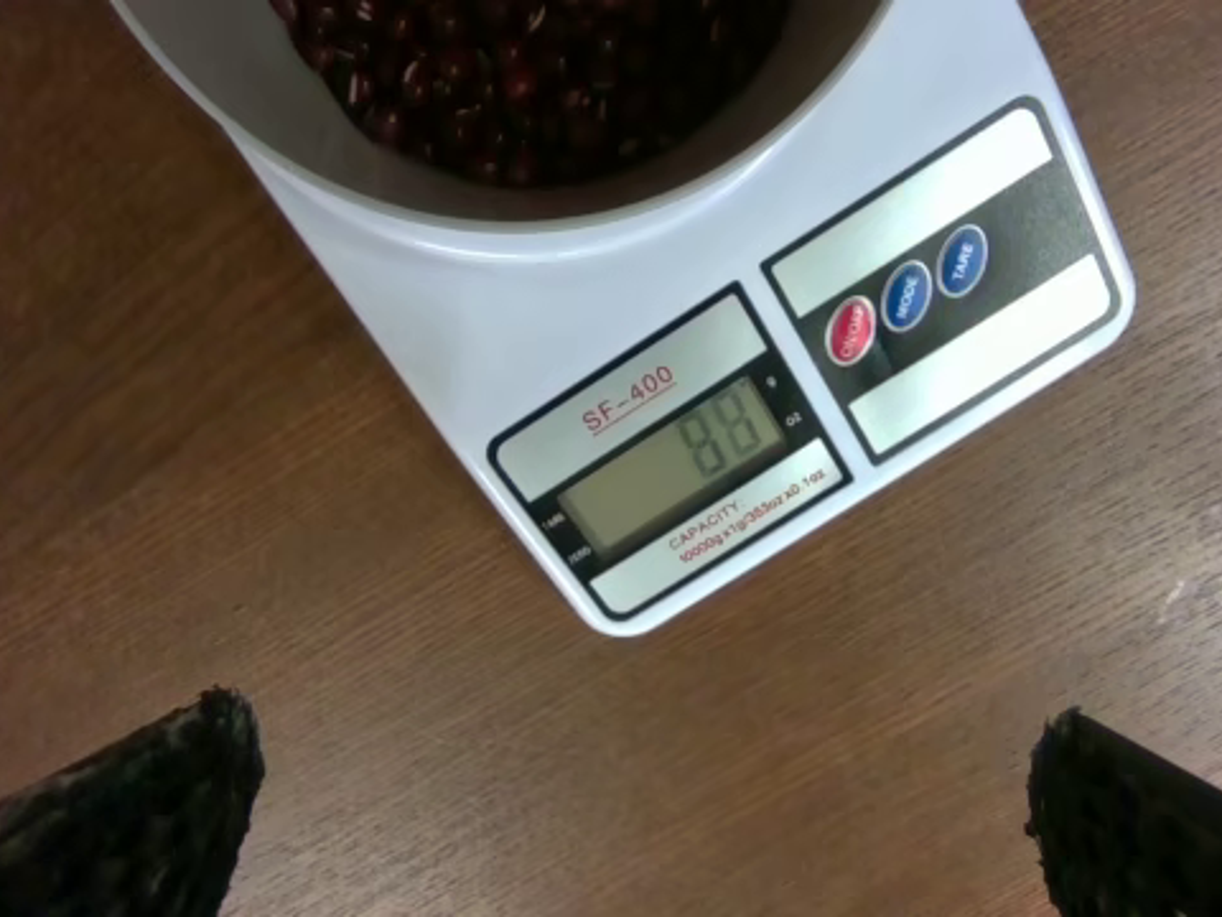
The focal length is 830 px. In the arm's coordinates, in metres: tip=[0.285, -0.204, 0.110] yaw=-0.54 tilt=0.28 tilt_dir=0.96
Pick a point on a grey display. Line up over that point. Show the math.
Grey display: pixel (701, 472)
Going straight down, the gripper lands at: (648, 527)
Offset right in the picture ≈ 0.012 m
Offset up in the picture ≈ 0.013 m
Picture right, in the arm's axes = (cos(yaw), sin(yaw)) = (cos(-0.54), sin(-0.54)) = (0.858, -0.514)
Picture up, in the arm's axes = (-sin(yaw), cos(yaw)) = (0.514, 0.858)
Move = offset right × picture right + offset up × picture up = 0.012 × (0.858, -0.514) + 0.013 × (0.514, 0.858) = (0.017, 0.005) m
Target = tip + move = (0.285, -0.204) + (0.017, 0.005) = (0.302, -0.199) m
Length of the move = √(0.017² + 0.005²) = 0.018 m
Already lined up (within 0.02 m)? 0.018 < 0.02, so yes
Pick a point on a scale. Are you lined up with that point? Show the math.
Scale: pixel (966, 383)
Going straight down, the gripper lands at: (648, 527)
Offset right in the picture ≈ 0.074 m
Offset up in the picture ≈ 0.035 m
Picture right, in the arm's axes = (cos(yaw), sin(yaw)) = (cos(-0.54), sin(-0.54)) = (0.858, -0.514)
Picture up, in the arm's axes = (-sin(yaw), cos(yaw)) = (0.514, 0.858)
Move = offset right × picture right + offset up × picture up = 0.074 × (0.858, -0.514) + 0.035 × (0.514, 0.858) = (0.081, -0.008) m
Target = tip + move = (0.285, -0.204) + (0.081, -0.008) = (0.366, -0.212) m
Length of the move = √(0.081² + (-0.008)²) = 0.081 m
Lined up (within 0.02 m)? 0.081 ≥ 0.02, so no
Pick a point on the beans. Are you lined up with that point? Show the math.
Beans: pixel (507, 75)
Going straight down, the gripper lands at: (648, 527)
Offset right in the picture ≈ -0.026 m
Offset up in the picture ≈ 0.090 m
Picture right, in the arm's axes = (cos(yaw), sin(yaw)) = (cos(-0.54), sin(-0.54)) = (0.858, -0.514)
Picture up, in the arm's axes = (-sin(yaw), cos(yaw)) = (0.514, 0.858)
Move = offset right × picture right + offset up × picture up = -0.026 × (0.858, -0.514) + 0.090 × (0.514, 0.858) = (0.024, 0.091) m
Target = tip + move = (0.285, -0.204) + (0.024, 0.091) = (0.309, -0.113) m
Length of the move = √(0.024² + 0.091²) = 0.094 m
Lined up (within 0.02 m)? 0.094 ≥ 0.02, so no
